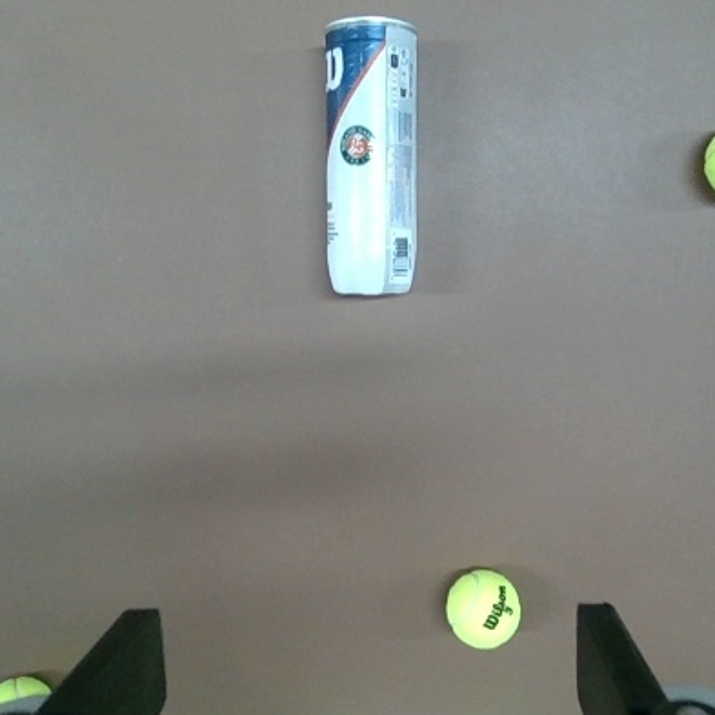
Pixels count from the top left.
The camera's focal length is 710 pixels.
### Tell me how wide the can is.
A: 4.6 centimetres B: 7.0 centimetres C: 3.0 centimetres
B

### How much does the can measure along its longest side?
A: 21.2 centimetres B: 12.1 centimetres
A

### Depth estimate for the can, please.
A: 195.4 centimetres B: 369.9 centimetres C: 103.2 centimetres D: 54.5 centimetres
D

